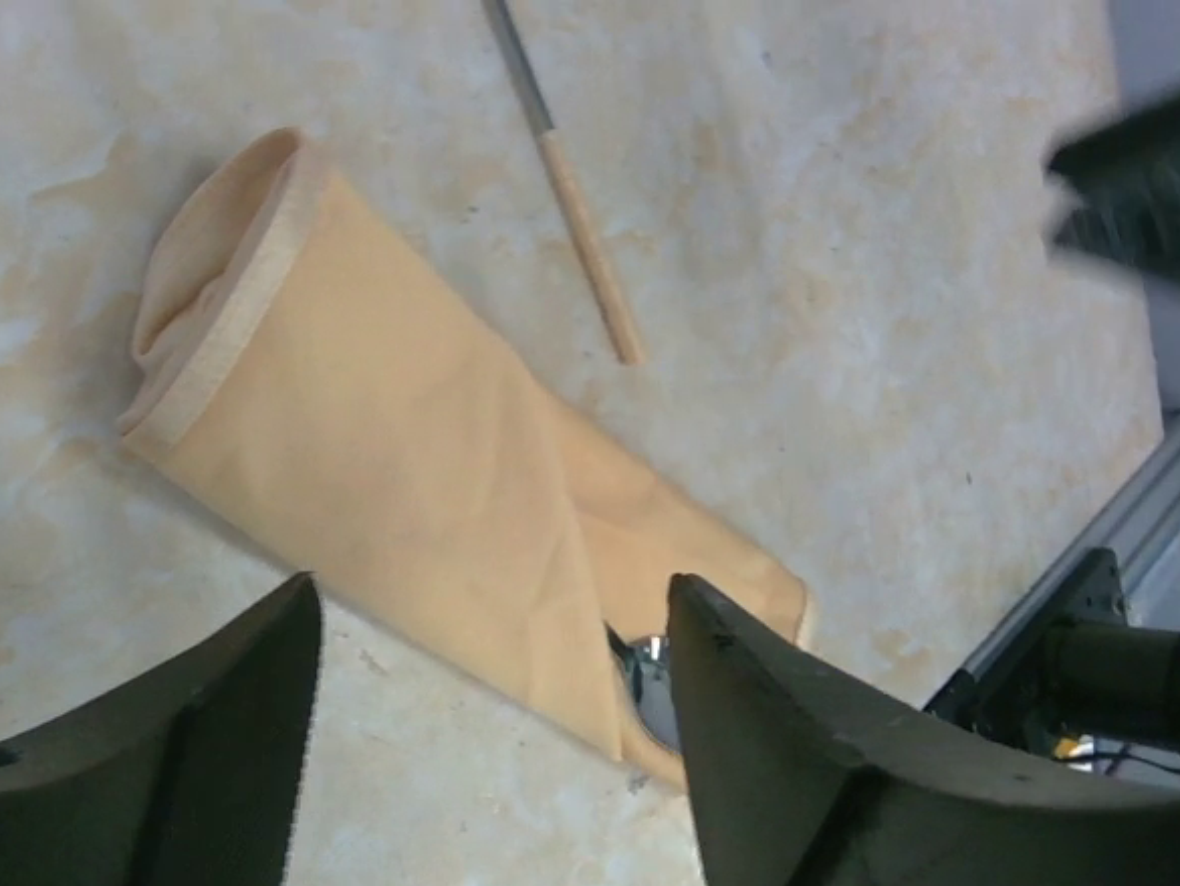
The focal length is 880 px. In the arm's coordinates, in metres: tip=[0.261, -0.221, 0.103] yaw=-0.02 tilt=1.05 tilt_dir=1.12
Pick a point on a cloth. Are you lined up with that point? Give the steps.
Cloth: at (339, 408)
Where the gripper would land, going straight down: (282, 572)
Offset right in the picture ~ 0.000 m
Offset up in the picture ~ 0.039 m
Picture right, in the arm's axes = (cos(yaw), sin(yaw)) = (cos(-0.02), sin(-0.02)) = (1.000, -0.020)
Picture up, in the arm's axes = (-sin(yaw), cos(yaw)) = (0.020, 1.000)
Move = offset right * picture right + offset up * picture up = 0.000 * (1.000, -0.020) + 0.039 * (0.020, 1.000) = (0.001, 0.039) m
New position = tip + move = (0.261, -0.221) + (0.001, 0.039) = (0.262, -0.182) m
Distance to move = sqrt(0.001**2 + 0.039**2) = 0.039 m
Lined up (within 0.02 m)? 0.039 >= 0.02, so no
